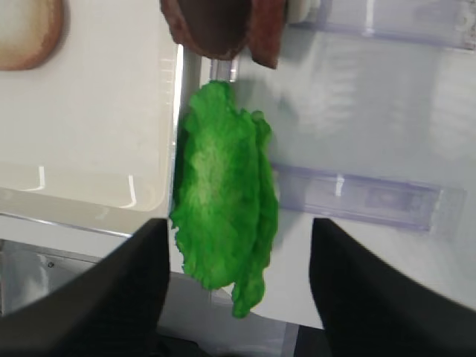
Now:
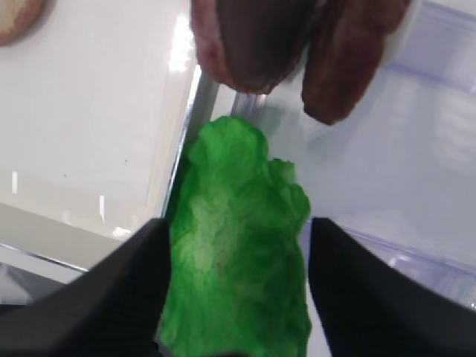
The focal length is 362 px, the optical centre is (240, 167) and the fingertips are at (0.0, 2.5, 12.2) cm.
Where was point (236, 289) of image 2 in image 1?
[228, 202]
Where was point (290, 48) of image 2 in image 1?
[242, 24]
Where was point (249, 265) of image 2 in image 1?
[234, 181]
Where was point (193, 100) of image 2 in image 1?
[181, 78]
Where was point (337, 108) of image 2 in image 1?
[268, 47]
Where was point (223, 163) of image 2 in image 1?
[208, 119]
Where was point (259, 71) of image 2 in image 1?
[218, 37]
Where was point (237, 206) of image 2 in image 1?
[221, 143]
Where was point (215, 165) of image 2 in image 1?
[203, 122]
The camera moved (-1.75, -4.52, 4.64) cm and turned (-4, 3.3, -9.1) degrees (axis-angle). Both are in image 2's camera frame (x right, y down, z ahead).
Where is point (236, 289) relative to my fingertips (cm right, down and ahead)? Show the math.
Same point in image 1: (228, 202)
Lens distortion: small
Corrected for the turn = (228, 202) rotated by (4, -3.3, 9.1) degrees = (204, 173)
Shift in y = 173 - 289 = -116 px
Pixels from centre = 173 - 167 = 6 px
Depth = (focal length * move down - pixels from centre * move ahead) / shift = (362 * (-4.52) - 6 * 4.64) / (-116) = (-1636.24 - 27.84) / (-116) = -1664.08 / (-116) = 14.3 cm
Right of the camera = (x - centre x) * depth / focal length = (236 - 240) * 14.3 / 362 = -0.2 cm
Down from the camera = (y - centre y) * depth / focal length = (289 - 167) * 14.3 / 362 = 4.8 cm
Offset = (right, down, depth) - fingertips = (-0.2, 4.8, 14.3) - (0.0, 2.5, 12.2) = (-0.2, 2.3, 2.1) cm
Between the fingers? no
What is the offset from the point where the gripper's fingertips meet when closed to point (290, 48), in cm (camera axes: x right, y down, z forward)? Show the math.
Same point in image 1: (242, 24)
Lens distortion: small
Corrected for the turn = (242, 24) rotated by (4, -3.3, 9.1) degrees = (246, -5)
Shift in y = -5 - 48 = -53 px
Pixels from centre = -5 - 167 = -172 px
Depth = (focal length * move down - pixels from centre * move ahead) / shift = (362 * (-4.52) - (-172) * 4.64) / (-53) = (-1636.24 - (-798.08)) / (-53) = -838.16 / (-53) = 15.8 cm
Right of the camera = (x - centre x) * depth / focal length = (290 - 240) * 15.8 / 362 = 2.2 cm
Down from the camera = (y - centre y) * depth / focal length = (48 - 167) * 15.8 / 362 = -5.2 cm
Offset = (right, down, depth) - fingertips = (2.2, -5.2, 15.8) - (0.0, 2.5, 12.2) = (2.2, -7.7, 3.6) cm
Between the fingers? no
